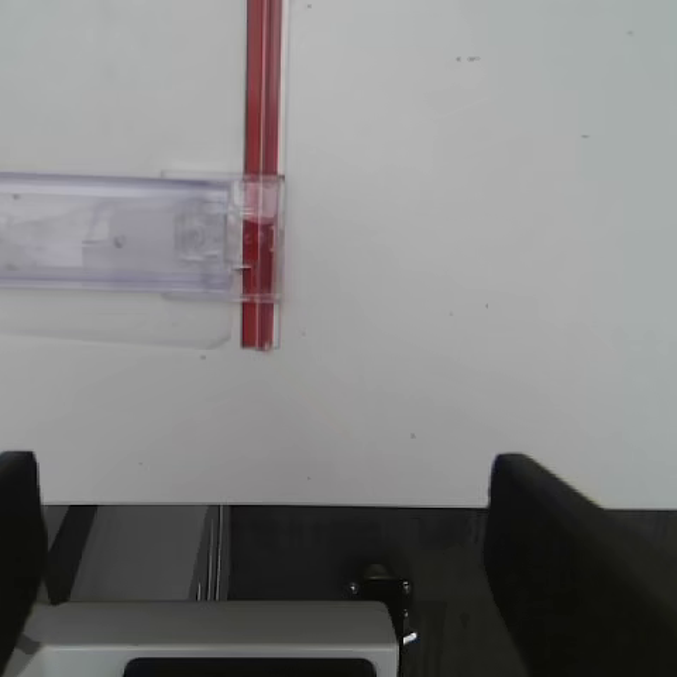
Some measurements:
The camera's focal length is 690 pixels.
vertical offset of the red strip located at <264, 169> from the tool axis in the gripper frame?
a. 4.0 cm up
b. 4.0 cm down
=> a. 4.0 cm up
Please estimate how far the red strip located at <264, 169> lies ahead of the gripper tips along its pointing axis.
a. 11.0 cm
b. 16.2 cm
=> a. 11.0 cm
